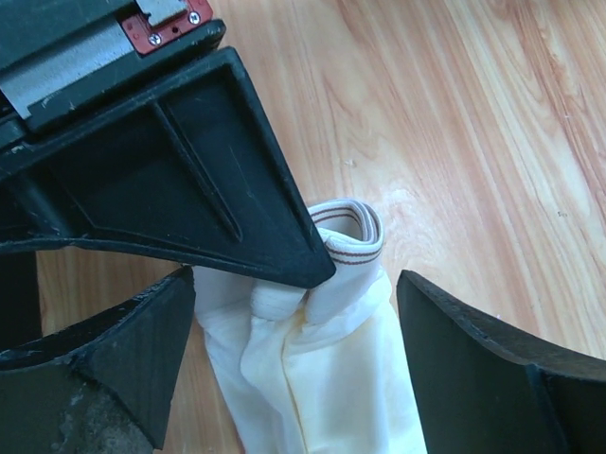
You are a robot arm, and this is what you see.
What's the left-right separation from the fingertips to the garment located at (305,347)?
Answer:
0.4 centimeters to the right
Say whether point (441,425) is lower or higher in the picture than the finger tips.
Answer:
lower
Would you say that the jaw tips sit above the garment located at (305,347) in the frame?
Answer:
yes
